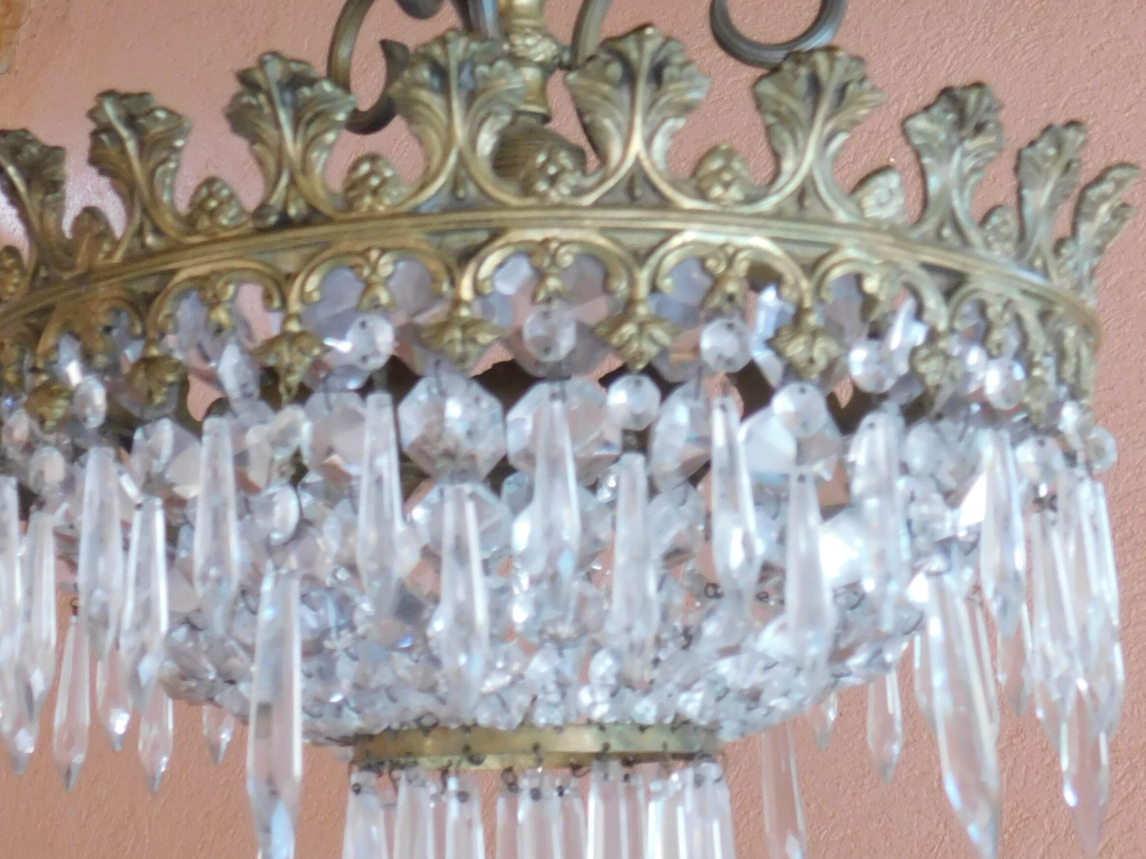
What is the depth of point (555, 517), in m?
0.78
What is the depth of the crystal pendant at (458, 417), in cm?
84.2
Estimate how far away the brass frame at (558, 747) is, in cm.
99.3
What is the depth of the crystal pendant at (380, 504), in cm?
81.3
